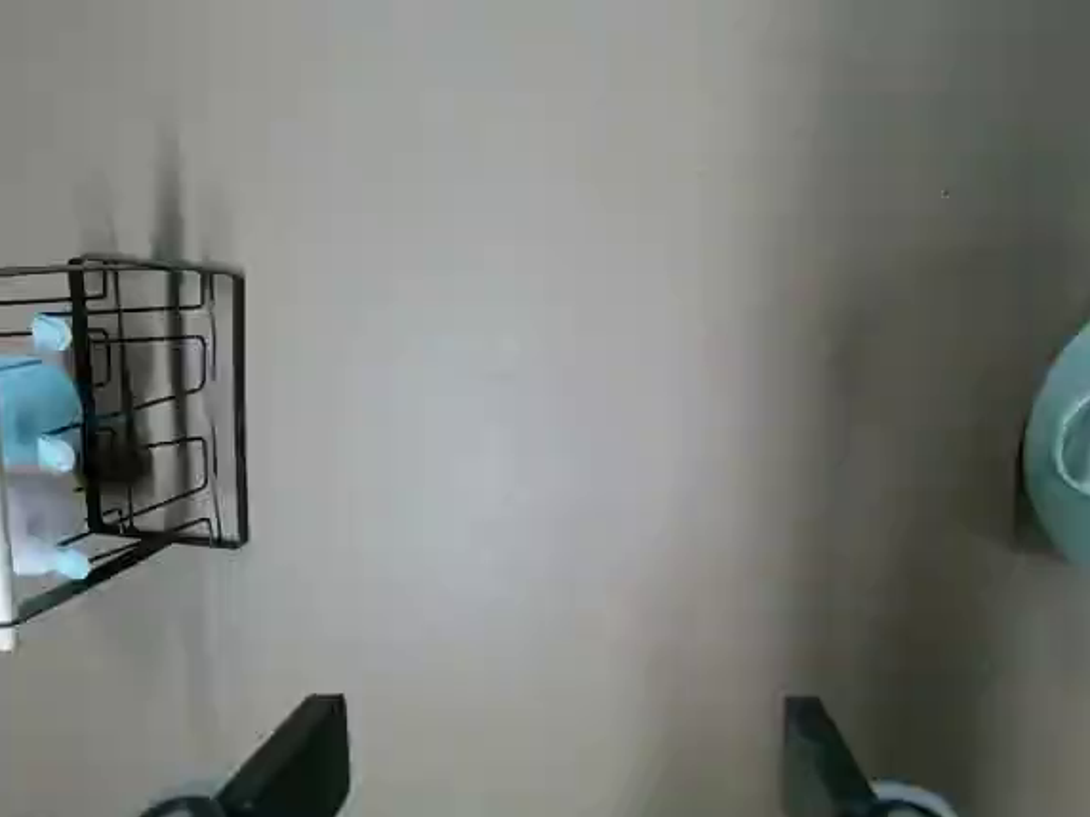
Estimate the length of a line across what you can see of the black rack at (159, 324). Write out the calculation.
Real size ≈ 24.2 cm
Edges: (122, 256), (122, 570)
Apparent size = 570 − 256 = 314 px
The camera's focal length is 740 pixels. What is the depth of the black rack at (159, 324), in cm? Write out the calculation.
Depth = focal length × real size ÷ apparent size = 740 × 24.2 ÷ 314 = 57.0 cm
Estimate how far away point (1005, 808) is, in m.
0.656
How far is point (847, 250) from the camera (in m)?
0.556
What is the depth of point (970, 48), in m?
0.521
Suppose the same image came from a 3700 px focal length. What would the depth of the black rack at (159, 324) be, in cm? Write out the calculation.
Depth = focal length × real size ÷ apparent size = 3700 × 24.2 ÷ 314 = 285.2 cm
